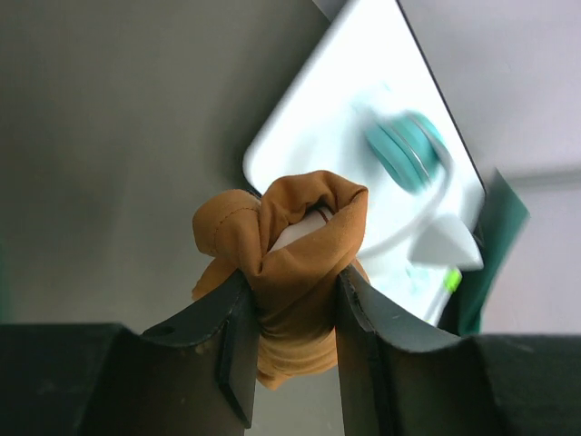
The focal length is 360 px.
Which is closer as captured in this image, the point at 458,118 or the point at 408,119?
the point at 408,119

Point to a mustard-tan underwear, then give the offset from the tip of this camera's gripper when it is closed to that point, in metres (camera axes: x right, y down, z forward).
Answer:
(295, 240), offset (-0.001, -0.012, -0.030)

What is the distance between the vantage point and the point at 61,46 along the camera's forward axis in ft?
0.740

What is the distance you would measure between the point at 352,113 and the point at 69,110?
0.256 m

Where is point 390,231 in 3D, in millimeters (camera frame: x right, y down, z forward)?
(118, 15, 438)

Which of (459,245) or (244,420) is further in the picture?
(459,245)

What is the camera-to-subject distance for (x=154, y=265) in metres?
0.266

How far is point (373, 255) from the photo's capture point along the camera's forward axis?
285 millimetres

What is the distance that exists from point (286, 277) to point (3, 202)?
0.188m

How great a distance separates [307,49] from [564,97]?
1.415 feet

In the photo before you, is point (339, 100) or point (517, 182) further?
point (517, 182)

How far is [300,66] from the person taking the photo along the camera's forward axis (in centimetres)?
40.9

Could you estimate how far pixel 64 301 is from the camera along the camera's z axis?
220 millimetres

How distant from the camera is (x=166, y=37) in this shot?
0.927 feet

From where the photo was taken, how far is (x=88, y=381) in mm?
35

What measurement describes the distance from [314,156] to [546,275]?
720mm

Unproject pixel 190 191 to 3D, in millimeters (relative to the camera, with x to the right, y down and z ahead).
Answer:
(-86, -23, 292)

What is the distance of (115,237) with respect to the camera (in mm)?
246
